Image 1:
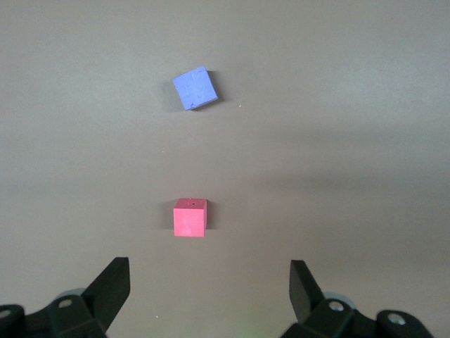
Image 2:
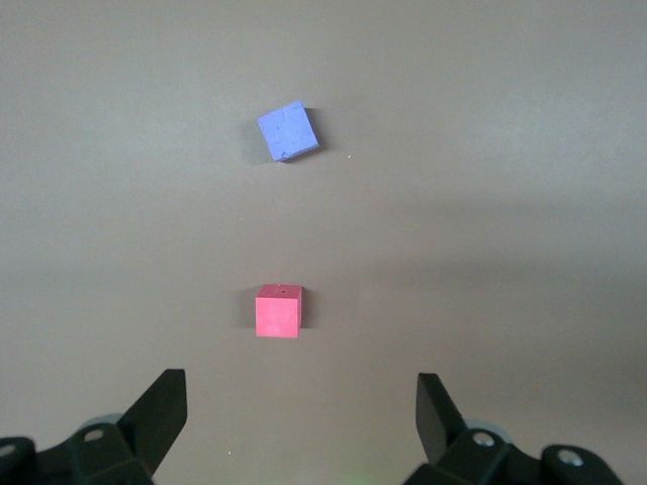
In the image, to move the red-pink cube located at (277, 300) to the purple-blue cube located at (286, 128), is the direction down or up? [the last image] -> Up.
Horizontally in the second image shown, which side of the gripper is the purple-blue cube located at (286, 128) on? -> Left.
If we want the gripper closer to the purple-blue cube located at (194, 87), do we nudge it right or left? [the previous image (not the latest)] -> Left.
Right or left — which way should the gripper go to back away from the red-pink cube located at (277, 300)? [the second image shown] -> Right.
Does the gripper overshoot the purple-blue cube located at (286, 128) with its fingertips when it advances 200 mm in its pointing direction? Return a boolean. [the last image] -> False
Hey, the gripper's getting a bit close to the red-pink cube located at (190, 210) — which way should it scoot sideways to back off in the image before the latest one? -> Right.
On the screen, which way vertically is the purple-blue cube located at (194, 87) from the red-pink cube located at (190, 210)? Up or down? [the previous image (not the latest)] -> Up.
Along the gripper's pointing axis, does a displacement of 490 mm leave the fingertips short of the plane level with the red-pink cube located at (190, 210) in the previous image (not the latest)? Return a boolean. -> False
